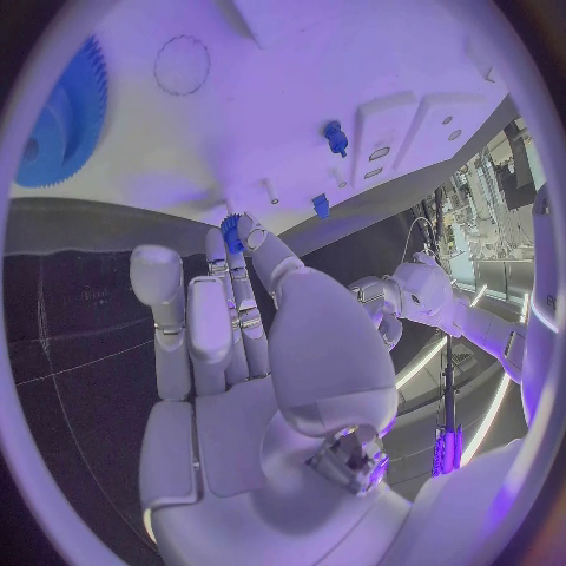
Query: Going by depth from the camera, is pixel [162, 231] the nearer one relative to pixel [354, 212]? True or false?
Result: true
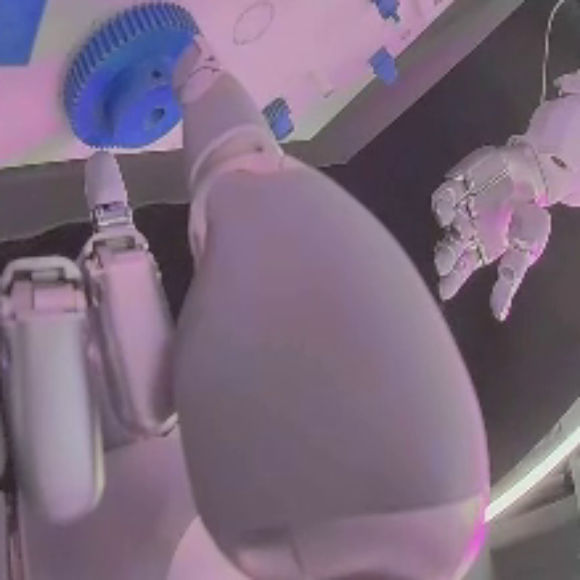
Query: Going by depth from the camera, is pixel [271, 101] the nearer one relative to the toothed gear at [131, 75]? True or false?
Result: false
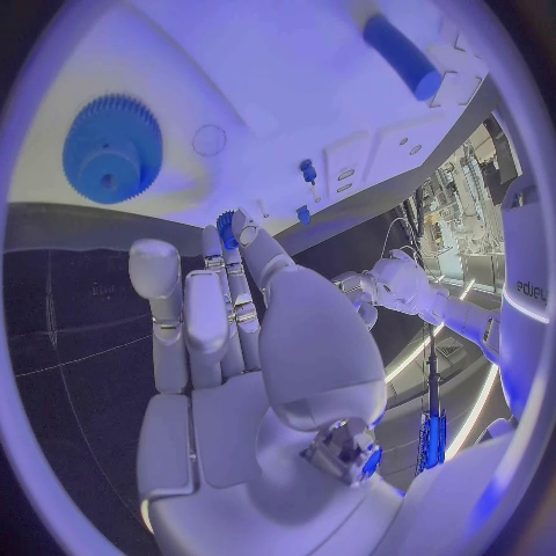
Query: Going by depth from the camera, is pixel [365, 148] the nearer one relative to pixel [231, 150]? True or false?
Result: false
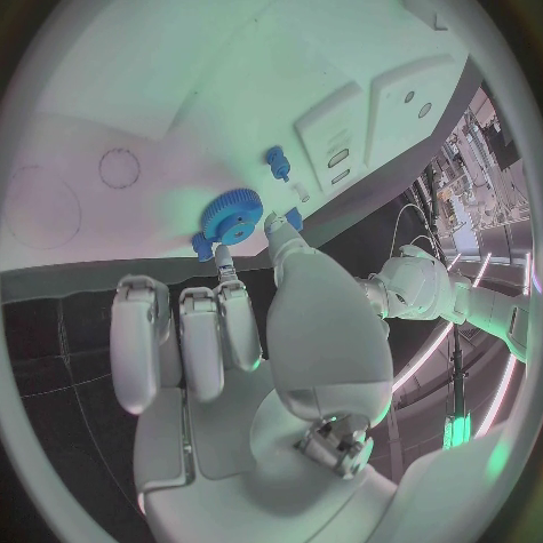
Query: Going by depth from the camera, is the blue gear at [231, 210] the nearer one relative to the small blue peg at [276, 161]? True or false?
Result: false
